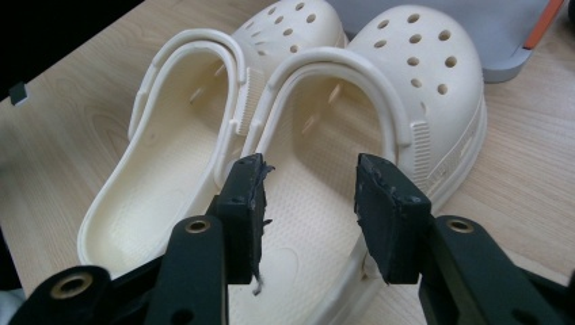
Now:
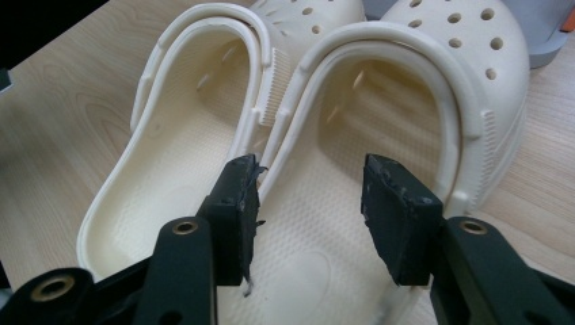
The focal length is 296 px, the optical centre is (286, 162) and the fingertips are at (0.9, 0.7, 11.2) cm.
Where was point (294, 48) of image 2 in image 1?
[271, 66]
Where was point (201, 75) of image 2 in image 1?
[193, 89]
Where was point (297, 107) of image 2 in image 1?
[268, 119]
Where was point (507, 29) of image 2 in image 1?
[462, 48]
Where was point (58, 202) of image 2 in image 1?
[65, 204]
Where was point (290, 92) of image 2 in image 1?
[261, 106]
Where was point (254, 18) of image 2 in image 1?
[231, 42]
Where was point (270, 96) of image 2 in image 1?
[245, 110]
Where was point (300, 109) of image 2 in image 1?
[270, 121]
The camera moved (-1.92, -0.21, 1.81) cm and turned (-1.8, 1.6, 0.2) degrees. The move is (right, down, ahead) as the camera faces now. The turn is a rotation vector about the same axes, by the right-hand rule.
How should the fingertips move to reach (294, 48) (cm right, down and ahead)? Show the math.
Same point in image 1: (271, 66)
Lens distortion: small
Corrected for the turn = (271, 66) rotated by (1.8, -1.6, -0.2) degrees = (262, 55)
Parallax in x = 262 - 294 = -32 px
Pixels from centre = 262 - 286 = -24 px
Depth = (focal length × move right - pixels from centre × move ahead) / parallax = (296 × (-1.92) - (-24) × 1.81) / (-32) = (-568.32 - (-43.44)) / (-32) = -524.88 / (-32) = 16.4 cm
Right of the camera = (x - centre x) × depth / focal length = (294 - 286) × 16.4 / 296 = 0.4 cm
Down from the camera = (y - centre y) × depth / focal length = (48 - 162) × 16.4 / 296 = -6.3 cm
From the fingertips = (right, down, depth) - fingertips = (0.4, -6.3, 16.4) - (0.9, 0.7, 11.2) = (-0.5, -7.0, 5.2) cm
Between the fingers? no
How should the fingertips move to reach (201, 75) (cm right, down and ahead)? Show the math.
Same point in image 1: (193, 89)
Lens distortion: small
Corrected for the turn = (193, 89) rotated by (1.8, -1.6, -0.2) degrees = (183, 79)
Parallax in x = 183 - 201 = -18 px
Pixels from centre = 183 - 286 = -103 px
Depth = (focal length × move right - pixels from centre × move ahead) / parallax = (296 × (-1.92) - (-103) × 1.81) / (-18) = (-568.32 - (-186.43)) / (-18) = -381.89 / (-18) = 21.2 cm
Right of the camera = (x - centre x) × depth / focal length = (201 - 286) × 21.2 / 296 = -6.1 cm
Down from the camera = (y - centre y) × depth / focal length = (75 - 162) × 21.2 / 296 = -6.2 cm
From the fingertips = (right, down, depth) - fingertips = (-6.1, -6.2, 21.2) - (0.9, 0.7, 11.2) = (-7.0, -6.9, 10.0) cm
Between the fingers? no
